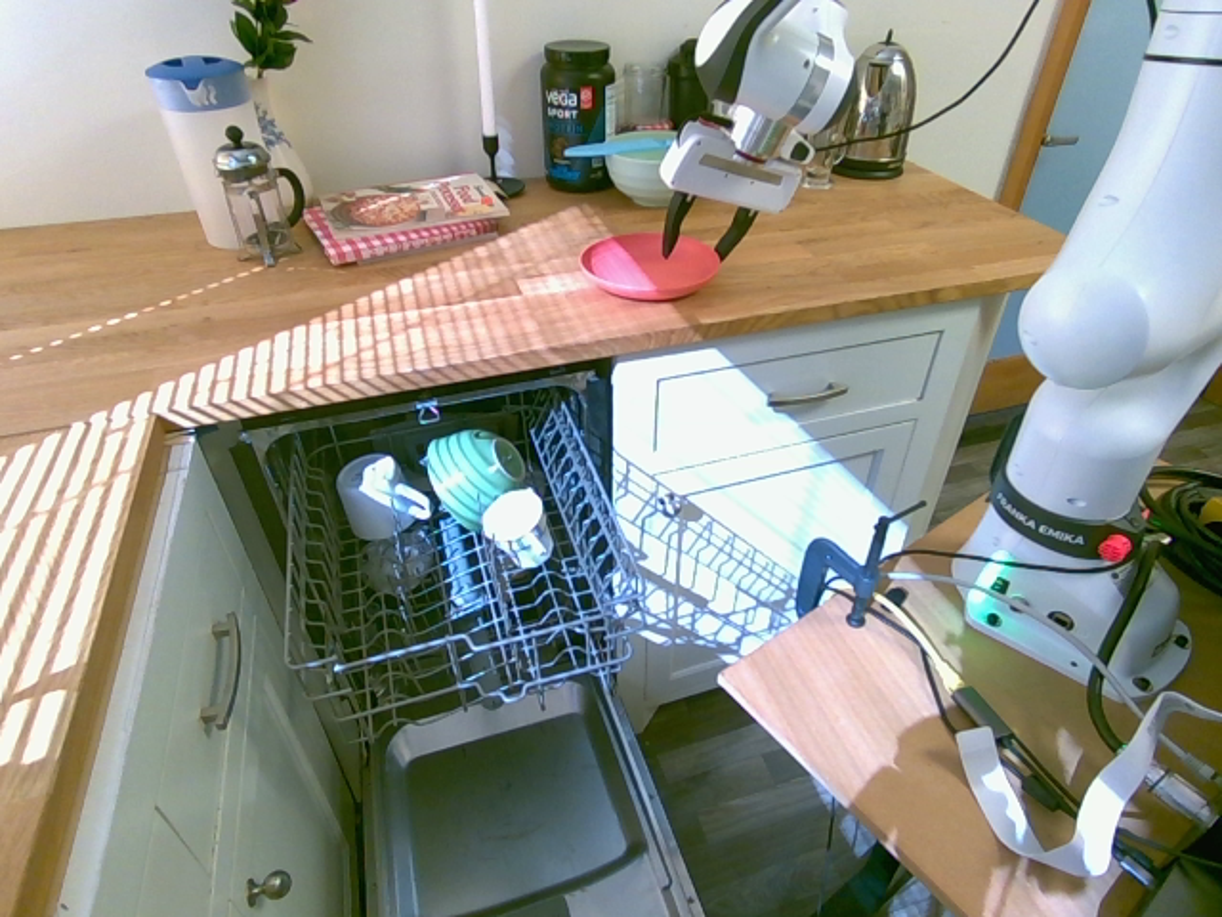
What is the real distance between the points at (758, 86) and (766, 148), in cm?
13.5
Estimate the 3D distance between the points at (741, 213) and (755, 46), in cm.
27.9
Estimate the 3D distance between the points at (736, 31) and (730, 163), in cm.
21.0
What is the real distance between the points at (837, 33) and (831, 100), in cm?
7.8
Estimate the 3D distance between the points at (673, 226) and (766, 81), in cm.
24.4
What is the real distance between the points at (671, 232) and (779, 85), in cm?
25.4
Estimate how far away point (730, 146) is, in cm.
93.5
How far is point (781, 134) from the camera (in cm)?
92.1
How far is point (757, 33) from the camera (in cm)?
75.3
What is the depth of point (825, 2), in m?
0.828
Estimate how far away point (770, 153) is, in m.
0.934
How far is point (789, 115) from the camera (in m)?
0.825
